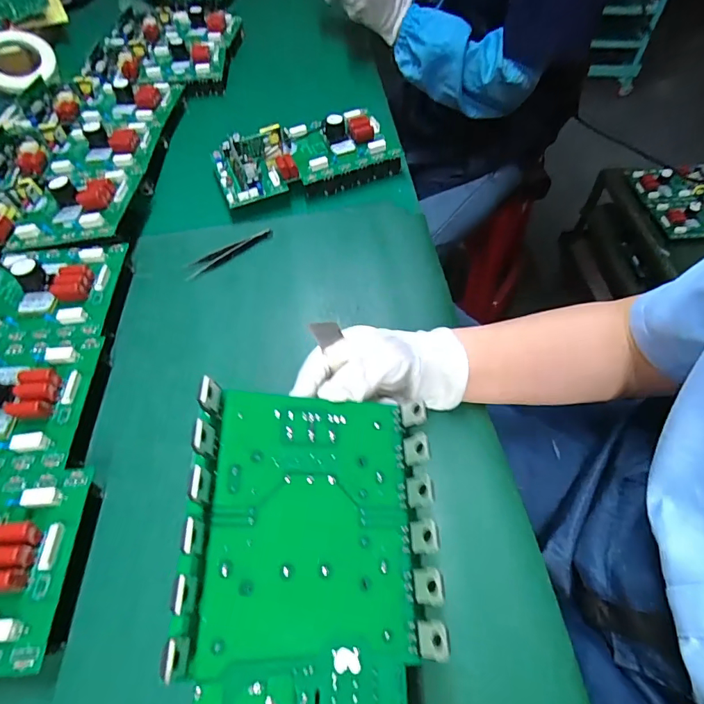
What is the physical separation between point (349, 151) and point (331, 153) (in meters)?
0.024

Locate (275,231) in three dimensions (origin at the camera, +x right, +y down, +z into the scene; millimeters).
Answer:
(-89, -141, 517)

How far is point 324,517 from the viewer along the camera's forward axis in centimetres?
24.1

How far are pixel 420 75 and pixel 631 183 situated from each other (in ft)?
2.212

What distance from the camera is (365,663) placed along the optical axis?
0.215 m

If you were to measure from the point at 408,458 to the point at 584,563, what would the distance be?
9.87 inches

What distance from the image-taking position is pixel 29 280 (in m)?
0.418

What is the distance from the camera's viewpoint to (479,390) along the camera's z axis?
0.366m

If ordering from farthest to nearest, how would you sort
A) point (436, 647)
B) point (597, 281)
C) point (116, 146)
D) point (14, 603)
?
point (597, 281)
point (116, 146)
point (14, 603)
point (436, 647)

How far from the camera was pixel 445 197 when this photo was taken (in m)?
0.864

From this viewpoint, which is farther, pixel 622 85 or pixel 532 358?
pixel 622 85

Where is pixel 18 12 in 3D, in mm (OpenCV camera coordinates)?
(-574, -585, 764)

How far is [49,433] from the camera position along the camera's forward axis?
0.354 metres

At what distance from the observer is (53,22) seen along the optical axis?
0.797 m

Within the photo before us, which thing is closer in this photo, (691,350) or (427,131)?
(691,350)

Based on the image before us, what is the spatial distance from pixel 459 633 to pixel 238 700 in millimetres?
151

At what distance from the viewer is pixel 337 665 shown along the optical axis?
21.2 centimetres

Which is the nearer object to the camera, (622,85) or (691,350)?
(691,350)

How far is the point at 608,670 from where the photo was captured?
34.6 centimetres

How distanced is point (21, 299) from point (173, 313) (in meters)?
0.137

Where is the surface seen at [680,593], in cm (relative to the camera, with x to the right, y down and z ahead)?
(21.3, 15.6, 28.5)

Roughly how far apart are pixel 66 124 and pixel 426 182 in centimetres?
60.4

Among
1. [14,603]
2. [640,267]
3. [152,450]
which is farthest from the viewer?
[640,267]
